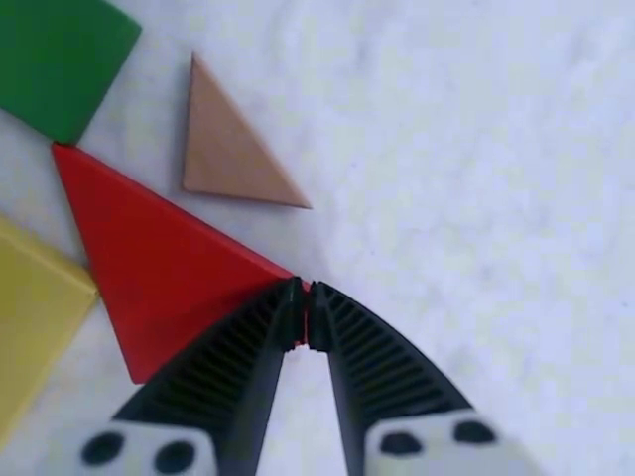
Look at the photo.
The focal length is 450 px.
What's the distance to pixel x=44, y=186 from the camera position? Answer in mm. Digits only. 123
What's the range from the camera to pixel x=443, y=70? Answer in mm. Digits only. 126
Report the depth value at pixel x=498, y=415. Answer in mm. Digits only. 145
